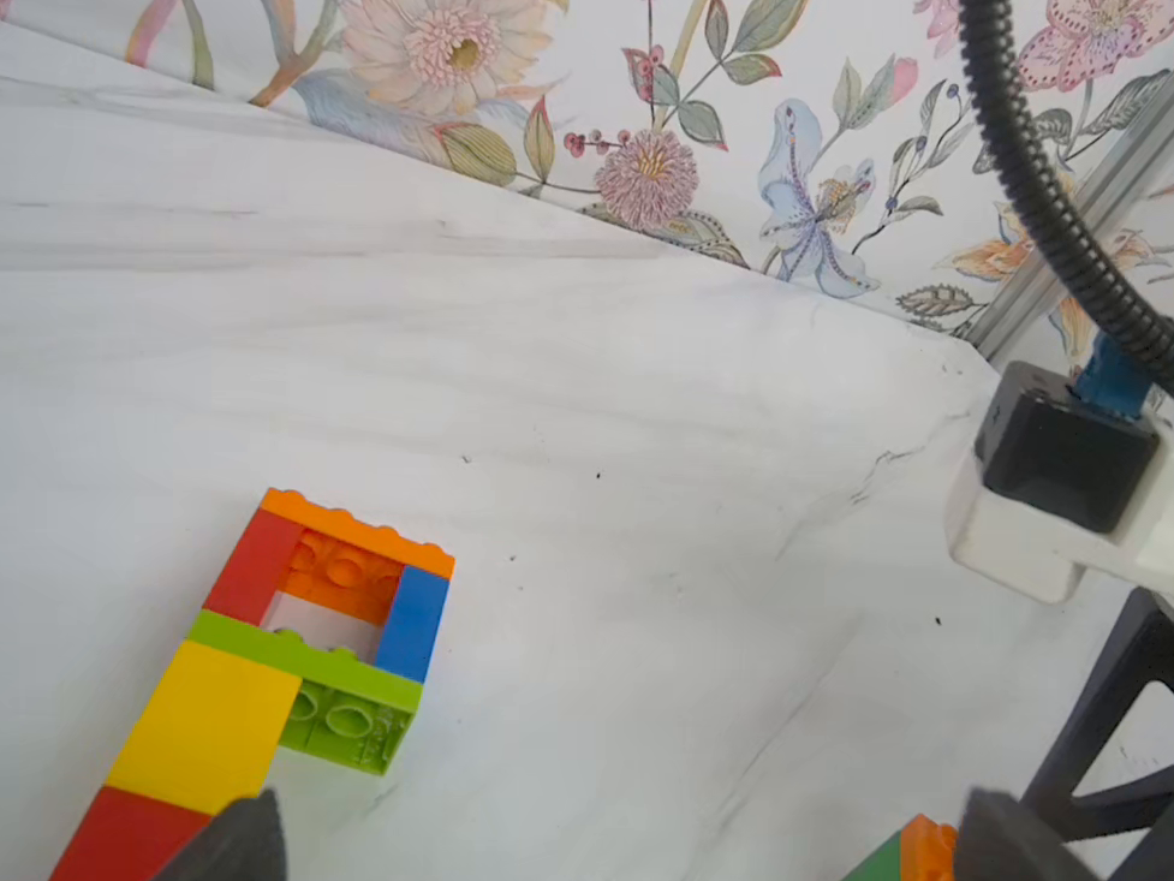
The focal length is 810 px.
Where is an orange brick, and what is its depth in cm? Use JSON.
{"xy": [927, 841], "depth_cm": 23.3}
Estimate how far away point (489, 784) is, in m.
0.25
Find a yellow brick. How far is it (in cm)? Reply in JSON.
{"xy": [206, 737], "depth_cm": 19.2}
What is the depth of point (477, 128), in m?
0.60
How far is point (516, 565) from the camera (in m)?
0.33
